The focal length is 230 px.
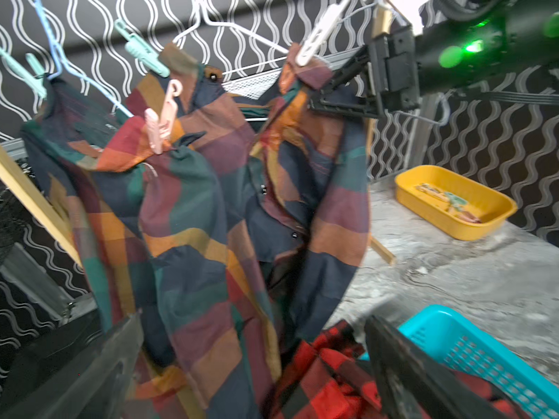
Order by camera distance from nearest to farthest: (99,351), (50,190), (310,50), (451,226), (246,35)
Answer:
(99,351)
(310,50)
(50,190)
(246,35)
(451,226)

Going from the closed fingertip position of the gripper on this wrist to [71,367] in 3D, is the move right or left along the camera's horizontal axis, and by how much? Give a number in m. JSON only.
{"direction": "left", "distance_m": 0.049}

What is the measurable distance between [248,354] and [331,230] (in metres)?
0.214

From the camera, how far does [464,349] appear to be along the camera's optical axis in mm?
395

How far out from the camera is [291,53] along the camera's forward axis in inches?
9.78

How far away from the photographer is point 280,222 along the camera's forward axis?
0.401 meters

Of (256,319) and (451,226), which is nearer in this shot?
(256,319)

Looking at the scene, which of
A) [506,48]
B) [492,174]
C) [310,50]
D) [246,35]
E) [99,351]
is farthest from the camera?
[492,174]

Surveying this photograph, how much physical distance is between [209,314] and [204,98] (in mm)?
268

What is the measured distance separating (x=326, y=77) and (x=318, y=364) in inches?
12.98

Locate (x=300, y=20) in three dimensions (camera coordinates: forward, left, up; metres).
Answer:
(0.508, -0.043, 0.393)

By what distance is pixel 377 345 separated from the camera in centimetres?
9.5

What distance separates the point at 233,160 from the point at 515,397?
0.482 metres

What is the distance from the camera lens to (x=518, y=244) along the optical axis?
62.4 cm

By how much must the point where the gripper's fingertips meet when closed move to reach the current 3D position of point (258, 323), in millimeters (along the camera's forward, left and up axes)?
(285, 26, -124)

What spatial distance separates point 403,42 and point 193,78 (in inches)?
9.25

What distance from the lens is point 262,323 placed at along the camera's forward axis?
37.6 centimetres

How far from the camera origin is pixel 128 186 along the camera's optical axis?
0.269 m

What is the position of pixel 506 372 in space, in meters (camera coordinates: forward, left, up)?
(0.363, -0.301, -0.204)

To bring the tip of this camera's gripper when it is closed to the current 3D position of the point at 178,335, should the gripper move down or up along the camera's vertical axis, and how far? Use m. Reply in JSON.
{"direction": "down", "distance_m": 0.099}

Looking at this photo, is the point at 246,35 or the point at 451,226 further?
the point at 451,226

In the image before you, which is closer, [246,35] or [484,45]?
[484,45]

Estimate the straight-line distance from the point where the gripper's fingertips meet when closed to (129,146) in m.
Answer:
0.229

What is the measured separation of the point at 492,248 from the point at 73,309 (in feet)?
3.483

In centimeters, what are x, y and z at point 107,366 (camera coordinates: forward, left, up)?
(7.4, 5.7, -4.8)

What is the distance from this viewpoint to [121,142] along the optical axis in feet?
0.745

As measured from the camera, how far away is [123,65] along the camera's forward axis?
0.409 m
